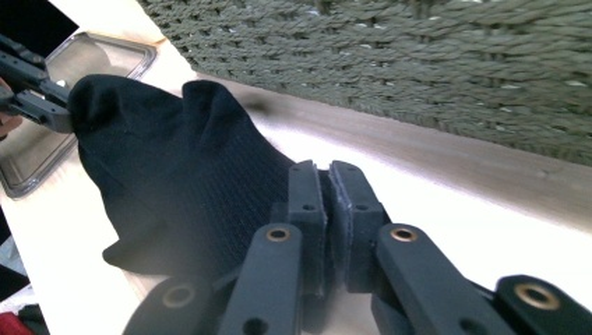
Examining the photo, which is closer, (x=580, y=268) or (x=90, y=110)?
(x=580, y=268)

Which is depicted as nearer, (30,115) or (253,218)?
(253,218)

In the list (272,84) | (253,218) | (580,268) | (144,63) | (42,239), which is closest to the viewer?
(580,268)

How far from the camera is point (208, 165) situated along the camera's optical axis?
0.620 ft

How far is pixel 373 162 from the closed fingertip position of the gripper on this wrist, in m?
0.050

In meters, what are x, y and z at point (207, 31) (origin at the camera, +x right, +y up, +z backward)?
(-0.059, 0.090, -0.202)

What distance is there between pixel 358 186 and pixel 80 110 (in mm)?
265

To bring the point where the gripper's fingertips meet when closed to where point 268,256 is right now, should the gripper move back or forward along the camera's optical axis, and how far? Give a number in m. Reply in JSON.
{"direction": "back", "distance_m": 0.049}

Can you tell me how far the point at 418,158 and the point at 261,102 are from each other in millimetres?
114

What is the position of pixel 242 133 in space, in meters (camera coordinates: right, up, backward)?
(-0.033, 0.021, -0.190)

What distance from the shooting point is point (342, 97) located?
169 mm

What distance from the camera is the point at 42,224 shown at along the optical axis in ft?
0.809

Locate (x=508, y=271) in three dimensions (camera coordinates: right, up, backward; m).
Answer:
(0.076, -0.037, -0.106)

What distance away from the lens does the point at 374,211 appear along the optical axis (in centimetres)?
7.7

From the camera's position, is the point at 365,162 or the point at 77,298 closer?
the point at 365,162

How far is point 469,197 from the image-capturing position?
124 mm

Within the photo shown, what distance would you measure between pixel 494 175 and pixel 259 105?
146 mm

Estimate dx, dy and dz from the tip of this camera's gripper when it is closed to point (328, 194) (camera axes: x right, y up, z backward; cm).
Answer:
(0.2, -0.3, 1.5)

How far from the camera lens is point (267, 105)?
20.8 cm

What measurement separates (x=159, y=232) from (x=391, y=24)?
0.533 ft

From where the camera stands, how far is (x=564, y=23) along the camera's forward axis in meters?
0.081

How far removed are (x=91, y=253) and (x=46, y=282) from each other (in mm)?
38

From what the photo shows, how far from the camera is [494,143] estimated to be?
0.130m

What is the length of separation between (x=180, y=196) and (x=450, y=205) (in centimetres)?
14.8

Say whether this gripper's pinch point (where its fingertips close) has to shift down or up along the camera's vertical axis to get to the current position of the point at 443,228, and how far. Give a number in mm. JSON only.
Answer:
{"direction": "down", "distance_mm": 19}

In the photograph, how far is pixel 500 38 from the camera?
93 millimetres

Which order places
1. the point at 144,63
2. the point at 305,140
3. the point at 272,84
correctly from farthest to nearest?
the point at 144,63
the point at 272,84
the point at 305,140
